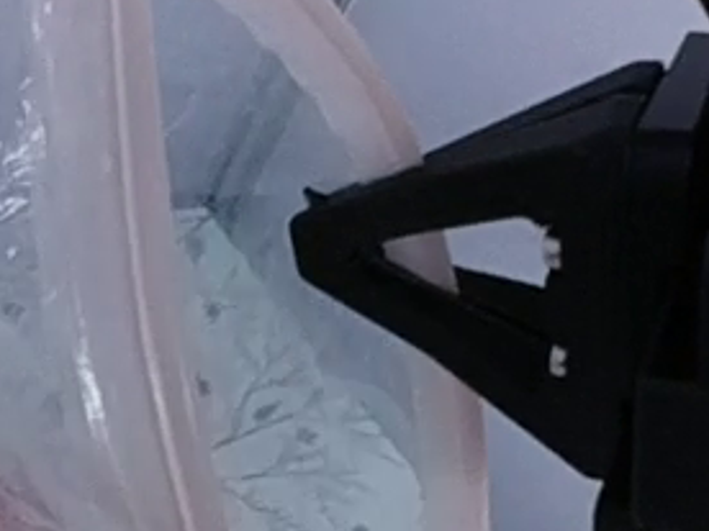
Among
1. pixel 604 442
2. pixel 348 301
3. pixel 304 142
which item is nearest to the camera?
pixel 604 442

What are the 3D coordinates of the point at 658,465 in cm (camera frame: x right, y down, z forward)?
(4.0, 2.7, 10.9)

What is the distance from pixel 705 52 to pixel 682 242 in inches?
1.99

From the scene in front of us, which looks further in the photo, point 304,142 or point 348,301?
point 304,142

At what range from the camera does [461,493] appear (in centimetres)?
19.0

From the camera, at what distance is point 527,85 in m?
0.547

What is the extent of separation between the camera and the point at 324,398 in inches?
22.97

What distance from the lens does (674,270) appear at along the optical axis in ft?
0.402

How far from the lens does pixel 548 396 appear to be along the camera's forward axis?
148 millimetres

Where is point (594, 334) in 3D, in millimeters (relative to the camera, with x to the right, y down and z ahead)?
(38, 11, 135)

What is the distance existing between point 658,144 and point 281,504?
0.419 m

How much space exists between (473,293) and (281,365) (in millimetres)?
426

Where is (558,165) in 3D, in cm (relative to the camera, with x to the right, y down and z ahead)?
(3.1, -1.5, 12.9)

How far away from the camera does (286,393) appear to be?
57.0cm

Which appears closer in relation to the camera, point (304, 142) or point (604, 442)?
point (604, 442)

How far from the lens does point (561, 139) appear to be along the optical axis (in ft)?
0.432

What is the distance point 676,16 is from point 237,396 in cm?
35.6

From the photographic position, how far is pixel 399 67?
0.612 meters

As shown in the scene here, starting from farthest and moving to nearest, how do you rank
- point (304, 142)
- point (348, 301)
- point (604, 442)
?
point (304, 142) → point (348, 301) → point (604, 442)

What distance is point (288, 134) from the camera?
2.267ft
